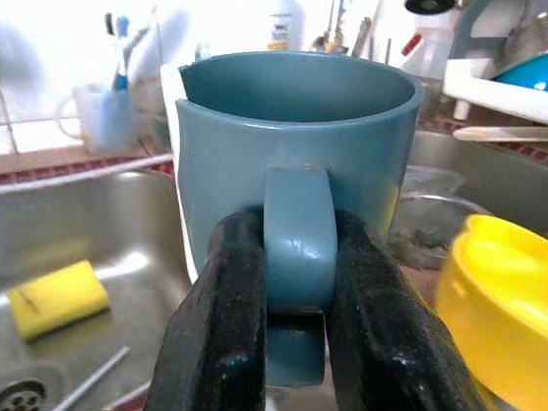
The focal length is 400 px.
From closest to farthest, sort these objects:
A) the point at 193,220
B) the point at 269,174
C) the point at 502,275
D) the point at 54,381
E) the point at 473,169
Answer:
the point at 269,174 < the point at 193,220 < the point at 502,275 < the point at 54,381 < the point at 473,169

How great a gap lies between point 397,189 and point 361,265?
0.205ft

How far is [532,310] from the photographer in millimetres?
231

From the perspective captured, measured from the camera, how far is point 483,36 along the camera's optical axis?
0.752 metres

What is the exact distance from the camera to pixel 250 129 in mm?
95

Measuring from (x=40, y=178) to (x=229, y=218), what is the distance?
418 millimetres

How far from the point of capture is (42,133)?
19.08 inches

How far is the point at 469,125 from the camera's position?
69.5cm

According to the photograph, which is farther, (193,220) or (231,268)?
(193,220)

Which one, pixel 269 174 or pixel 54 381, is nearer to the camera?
pixel 269 174

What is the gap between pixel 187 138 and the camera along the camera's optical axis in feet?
0.358

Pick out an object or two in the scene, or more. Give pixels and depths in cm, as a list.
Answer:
- yellow sponge (56, 297): 44.3 cm

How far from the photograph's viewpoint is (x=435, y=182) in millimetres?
671

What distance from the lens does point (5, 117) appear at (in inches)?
18.07

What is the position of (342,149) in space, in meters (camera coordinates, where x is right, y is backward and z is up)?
(0.017, -0.098, 0.014)

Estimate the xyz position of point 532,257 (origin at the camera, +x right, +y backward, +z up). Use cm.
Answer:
(15.5, -24.0, -3.1)

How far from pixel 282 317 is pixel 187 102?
0.202 feet

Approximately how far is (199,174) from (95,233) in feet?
1.389
